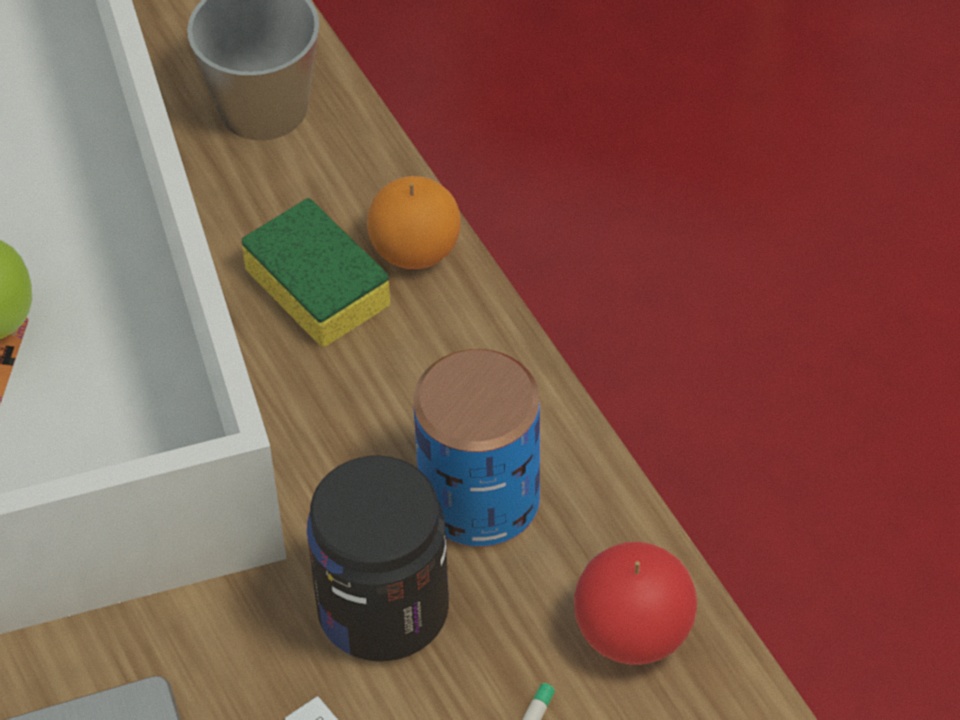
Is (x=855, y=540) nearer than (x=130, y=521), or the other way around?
(x=130, y=521)

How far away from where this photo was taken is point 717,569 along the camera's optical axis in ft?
8.529

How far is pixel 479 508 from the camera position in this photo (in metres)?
1.592

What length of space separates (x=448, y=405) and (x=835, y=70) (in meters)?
1.528

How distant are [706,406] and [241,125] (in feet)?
3.282

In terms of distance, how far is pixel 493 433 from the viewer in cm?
154.7

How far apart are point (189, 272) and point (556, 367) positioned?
0.808ft

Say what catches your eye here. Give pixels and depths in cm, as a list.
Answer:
- sponge (316, 272): 172.0 cm
- can (480, 444): 154.4 cm

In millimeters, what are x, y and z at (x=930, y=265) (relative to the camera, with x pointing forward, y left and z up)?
(2819, -474, 99)

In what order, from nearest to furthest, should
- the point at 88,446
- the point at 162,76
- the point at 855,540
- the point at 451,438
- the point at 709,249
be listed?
1. the point at 451,438
2. the point at 88,446
3. the point at 162,76
4. the point at 855,540
5. the point at 709,249

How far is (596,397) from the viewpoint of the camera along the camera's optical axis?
2.726 meters

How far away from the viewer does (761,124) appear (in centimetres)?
294.2

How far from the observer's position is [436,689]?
5.159 ft

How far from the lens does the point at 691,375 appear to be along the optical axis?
8.988 feet

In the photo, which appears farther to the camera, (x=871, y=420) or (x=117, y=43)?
(x=871, y=420)

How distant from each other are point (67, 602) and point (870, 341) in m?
1.343

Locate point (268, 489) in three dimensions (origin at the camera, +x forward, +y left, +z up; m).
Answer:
(1.566, 0.124, -0.076)

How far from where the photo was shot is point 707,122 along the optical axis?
9.663 feet
